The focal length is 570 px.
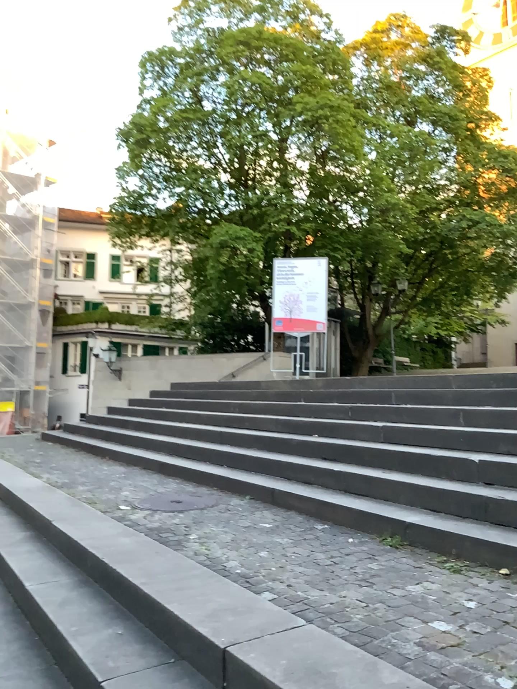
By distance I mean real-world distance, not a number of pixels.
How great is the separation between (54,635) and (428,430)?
2980mm

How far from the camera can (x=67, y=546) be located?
3521 millimetres

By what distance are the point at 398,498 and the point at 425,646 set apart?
1730mm

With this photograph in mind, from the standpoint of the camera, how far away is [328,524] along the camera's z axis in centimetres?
361

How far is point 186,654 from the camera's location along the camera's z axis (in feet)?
6.58

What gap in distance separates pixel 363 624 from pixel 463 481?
1729 mm

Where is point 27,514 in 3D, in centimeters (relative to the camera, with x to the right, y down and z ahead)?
(-172, 133, 429)

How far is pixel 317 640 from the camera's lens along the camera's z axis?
1.89 meters

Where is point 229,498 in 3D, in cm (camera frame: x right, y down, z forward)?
(-22, 125, 446)

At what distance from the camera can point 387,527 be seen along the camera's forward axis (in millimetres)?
3332

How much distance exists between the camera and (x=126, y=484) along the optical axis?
16.0 feet

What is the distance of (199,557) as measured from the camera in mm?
2910

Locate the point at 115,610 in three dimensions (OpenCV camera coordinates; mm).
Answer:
(-625, 1209, 2531)

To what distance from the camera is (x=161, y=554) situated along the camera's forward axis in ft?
9.39

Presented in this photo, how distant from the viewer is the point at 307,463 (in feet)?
15.7
